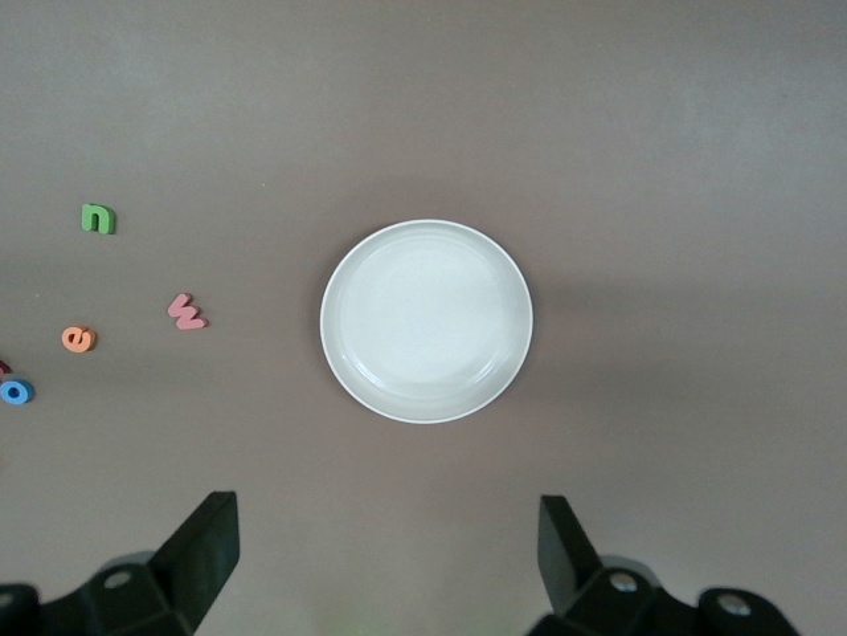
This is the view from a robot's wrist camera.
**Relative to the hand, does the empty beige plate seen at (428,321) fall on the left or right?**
right

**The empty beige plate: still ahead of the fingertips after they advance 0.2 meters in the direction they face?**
yes

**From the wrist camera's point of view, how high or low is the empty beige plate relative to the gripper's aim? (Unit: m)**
up by 0.020 meters

